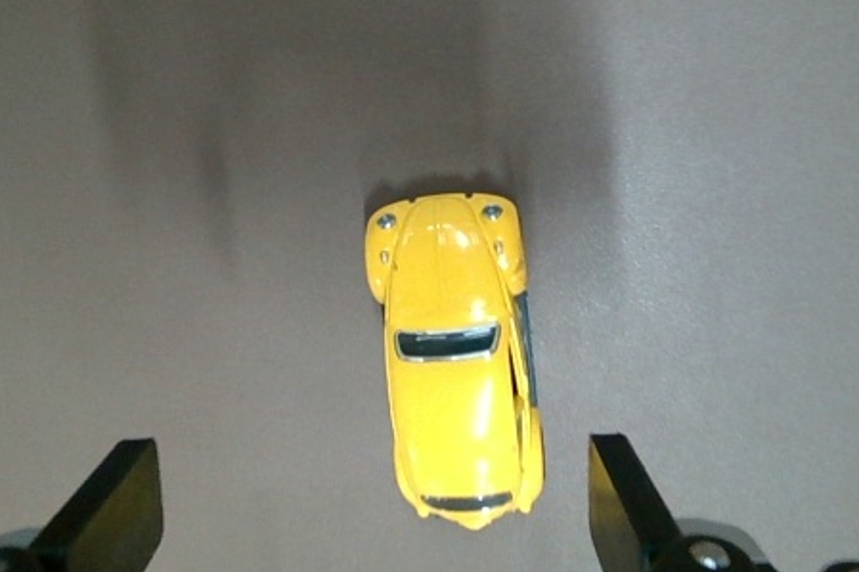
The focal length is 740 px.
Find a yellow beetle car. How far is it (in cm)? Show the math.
Pixel: (444, 255)
Edges: (436, 196), (483, 527)
Size in pixels = sqrt((483 - 436)^2 + (527 - 196)^2) = 334 px
True size: about 9.1 cm
Depth = focal length * true size / size in pixels = 740 * 9.1 / 334 = 20.2 cm
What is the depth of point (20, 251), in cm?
23.5
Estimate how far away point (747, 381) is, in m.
0.220
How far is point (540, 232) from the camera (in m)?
0.218
